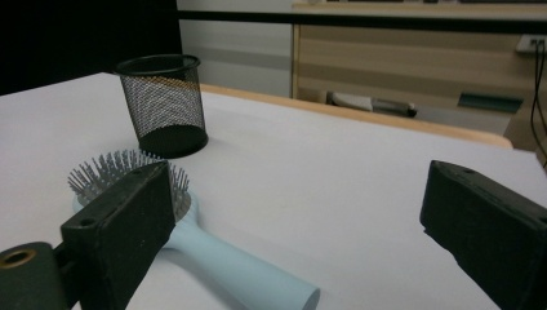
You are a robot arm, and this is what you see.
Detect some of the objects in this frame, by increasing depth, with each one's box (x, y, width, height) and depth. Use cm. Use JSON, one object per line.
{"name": "light blue hairbrush", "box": [68, 150, 252, 160], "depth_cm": 16.2}
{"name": "black mesh pen holder", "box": [116, 54, 92, 105], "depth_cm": 28.3}
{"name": "white power outlet", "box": [516, 35, 31, 18], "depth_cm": 102.6}

